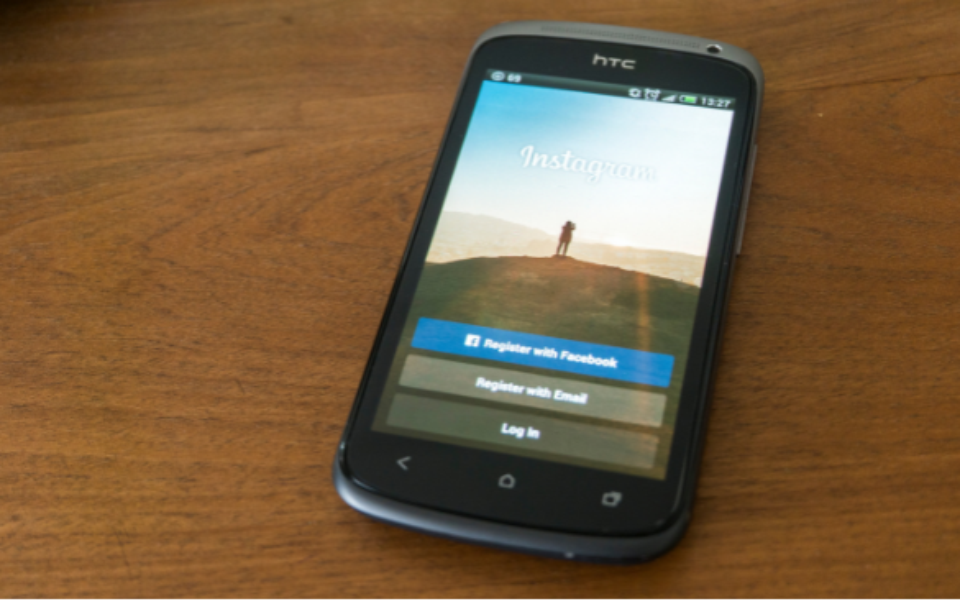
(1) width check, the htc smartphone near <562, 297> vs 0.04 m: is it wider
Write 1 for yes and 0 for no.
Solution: 1
